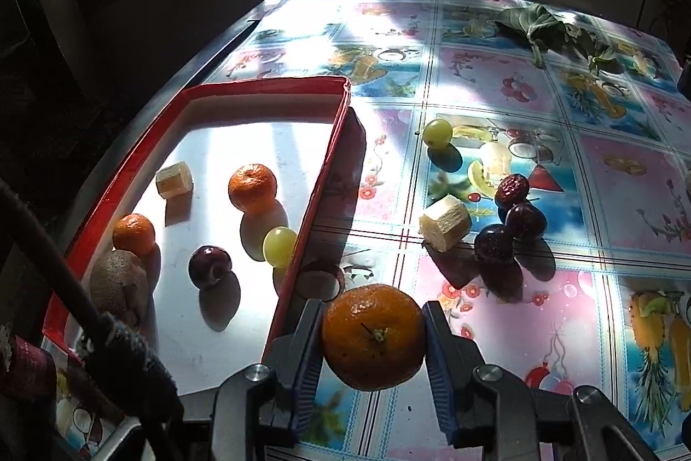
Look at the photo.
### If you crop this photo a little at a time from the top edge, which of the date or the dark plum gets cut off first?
the date

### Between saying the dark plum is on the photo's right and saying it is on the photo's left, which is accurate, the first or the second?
the second

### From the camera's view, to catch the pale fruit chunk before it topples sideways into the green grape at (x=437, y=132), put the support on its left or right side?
right

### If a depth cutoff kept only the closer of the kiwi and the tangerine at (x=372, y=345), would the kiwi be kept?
no

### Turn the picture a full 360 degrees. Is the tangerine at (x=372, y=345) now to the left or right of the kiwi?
right

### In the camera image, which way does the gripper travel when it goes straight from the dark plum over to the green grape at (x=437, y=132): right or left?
right

